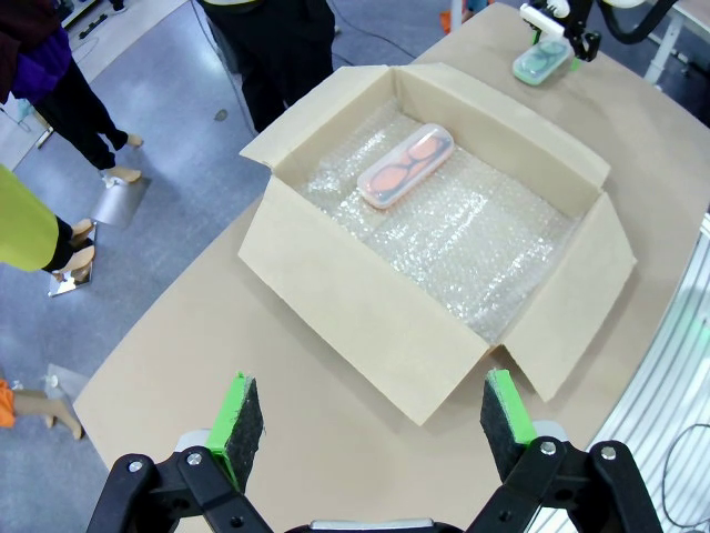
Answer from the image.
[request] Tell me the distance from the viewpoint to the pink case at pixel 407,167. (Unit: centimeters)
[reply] 56.7
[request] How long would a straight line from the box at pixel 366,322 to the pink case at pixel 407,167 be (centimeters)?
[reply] 24.5
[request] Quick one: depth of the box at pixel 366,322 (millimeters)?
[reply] 457
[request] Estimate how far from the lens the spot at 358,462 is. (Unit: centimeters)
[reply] 45.9
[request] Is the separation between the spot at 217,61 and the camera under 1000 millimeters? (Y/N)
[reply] N
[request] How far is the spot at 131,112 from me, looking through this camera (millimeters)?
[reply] 2146
